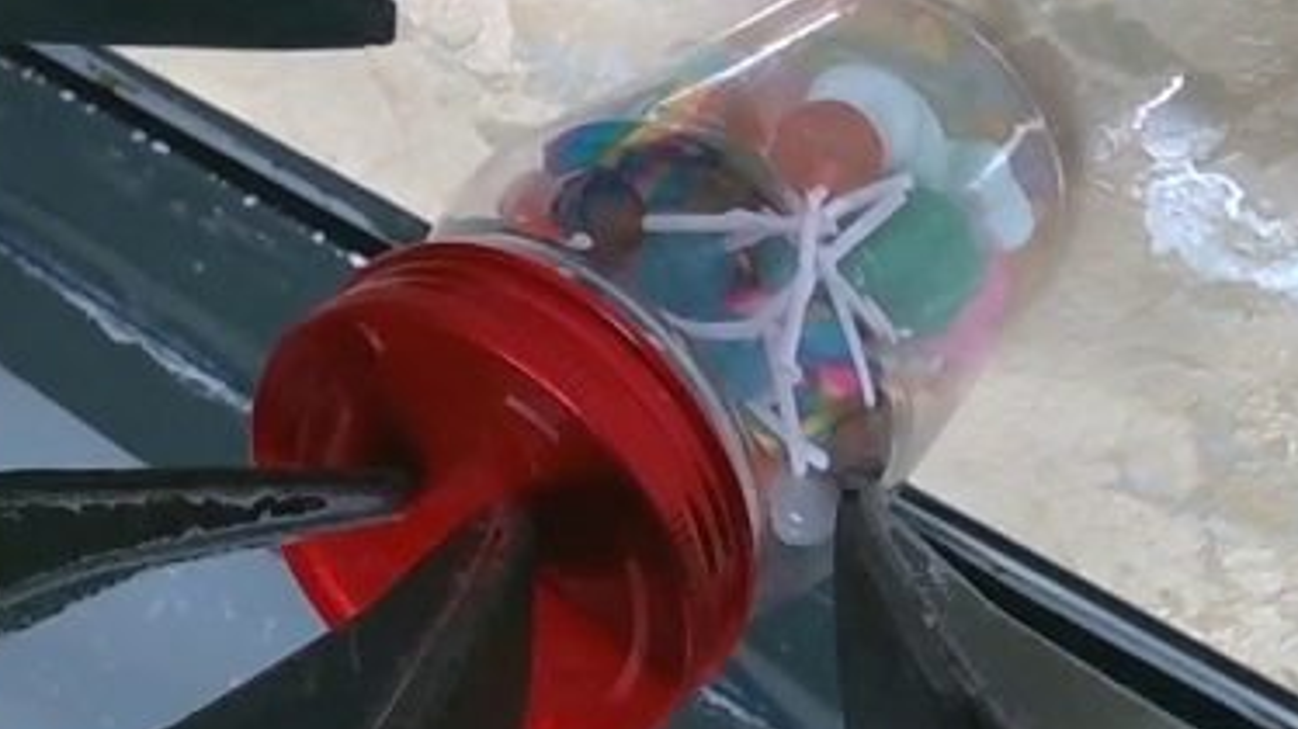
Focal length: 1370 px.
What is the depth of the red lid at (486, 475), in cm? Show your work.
Actual size ≈ 5.9 cm
Edges: (320, 309), (695, 685)
Size in the image = sqrt((695 - 320)^2 + (685 - 309)^2) = 531 px
Distance = focal length * actual size / size in the image = 1370 * 5.9 / 531 = 15.2 cm
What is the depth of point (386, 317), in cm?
14.8
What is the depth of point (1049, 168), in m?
0.235
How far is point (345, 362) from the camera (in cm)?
15.4
